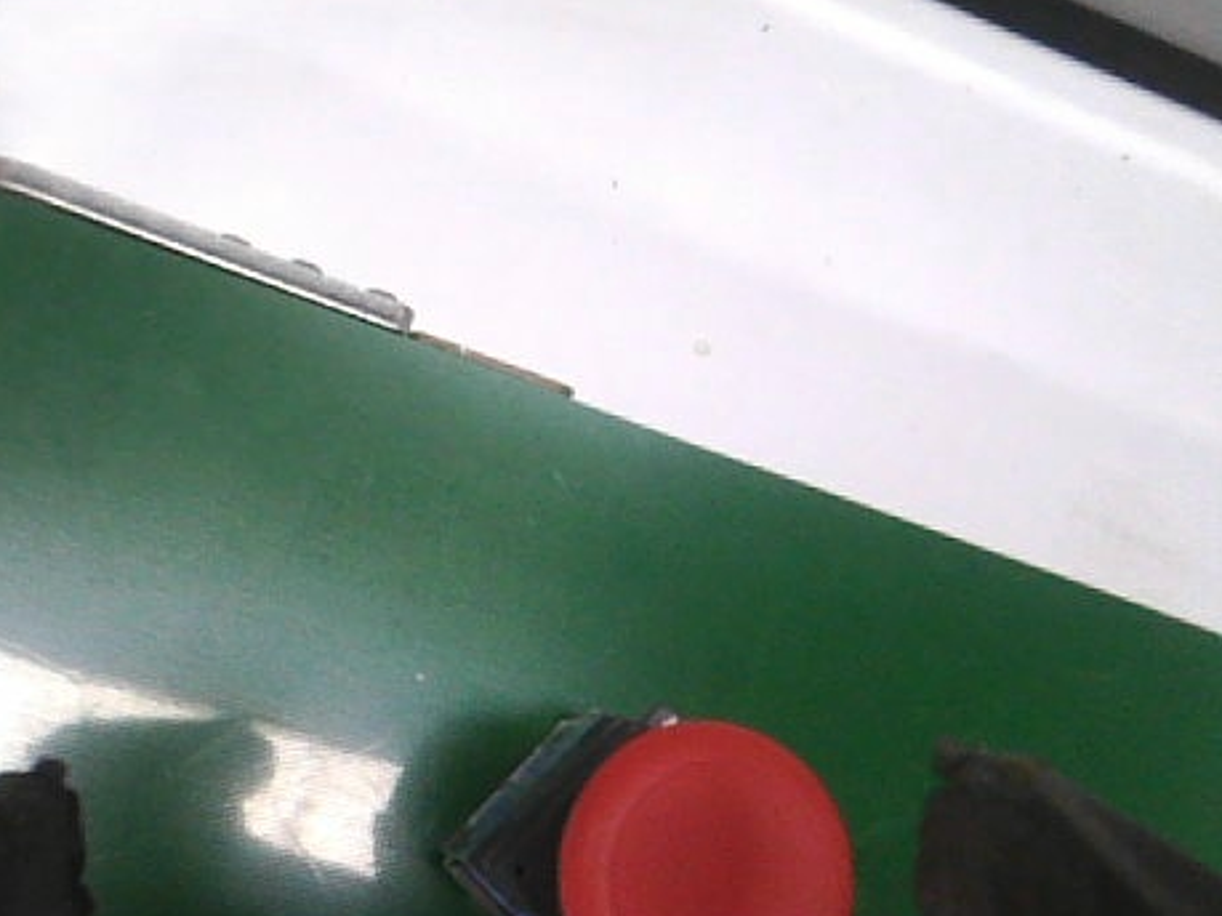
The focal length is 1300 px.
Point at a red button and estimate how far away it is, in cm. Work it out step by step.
Pixel: (706, 853)
Edges: (560, 880), (853, 880)
Span in the image = 853 - 560 = 293 px
Physical span: about 3.6 cm
Distance from the camera = focal length * physical span / span in the image = 1300 * 3.6 / 293 = 16.0 cm
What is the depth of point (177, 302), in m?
0.230
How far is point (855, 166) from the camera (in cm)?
34.6
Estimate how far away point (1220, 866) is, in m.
0.261
